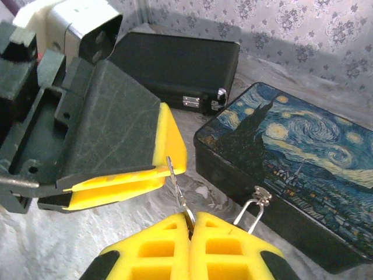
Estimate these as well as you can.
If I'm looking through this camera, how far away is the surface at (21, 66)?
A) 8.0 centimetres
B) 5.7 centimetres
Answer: A
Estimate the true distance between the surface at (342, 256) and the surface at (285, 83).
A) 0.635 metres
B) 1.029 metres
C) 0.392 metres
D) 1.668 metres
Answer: C
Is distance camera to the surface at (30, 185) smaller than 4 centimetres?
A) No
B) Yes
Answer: A
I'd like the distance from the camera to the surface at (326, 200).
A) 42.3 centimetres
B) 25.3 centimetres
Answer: B
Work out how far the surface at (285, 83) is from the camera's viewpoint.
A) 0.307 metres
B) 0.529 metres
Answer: B
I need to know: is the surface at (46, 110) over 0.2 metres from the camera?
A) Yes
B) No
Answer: B
